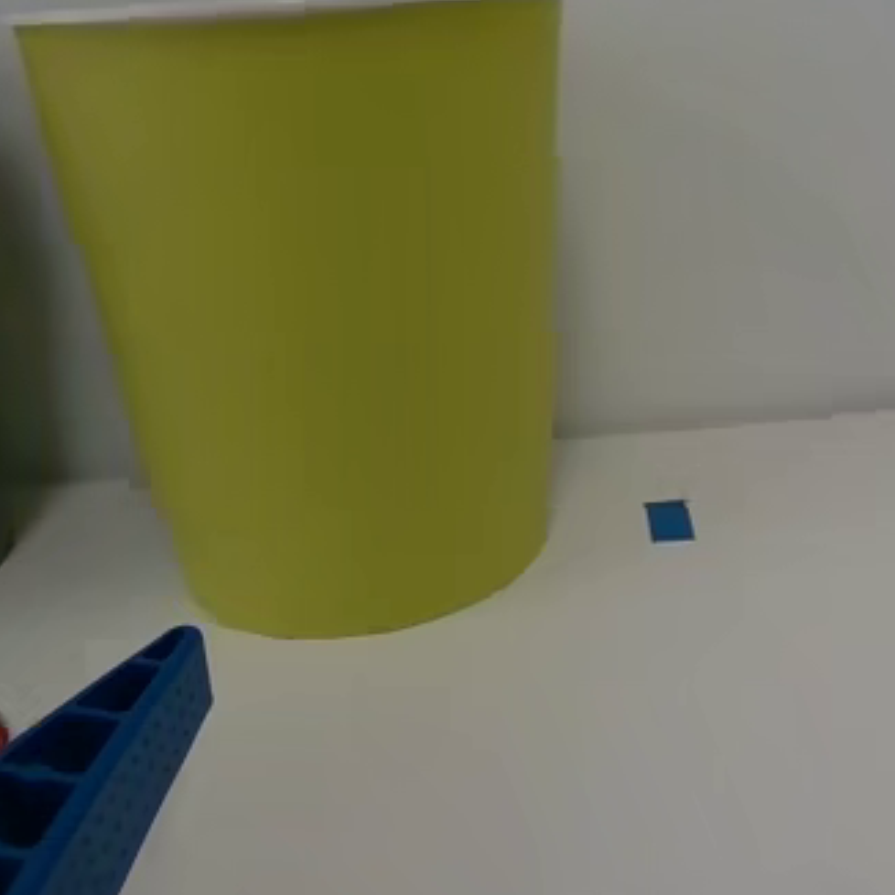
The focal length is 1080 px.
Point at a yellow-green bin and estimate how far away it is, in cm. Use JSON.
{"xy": [325, 306], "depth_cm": 36.2}
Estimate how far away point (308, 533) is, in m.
0.39
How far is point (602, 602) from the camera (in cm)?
42.2
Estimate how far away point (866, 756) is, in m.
0.33
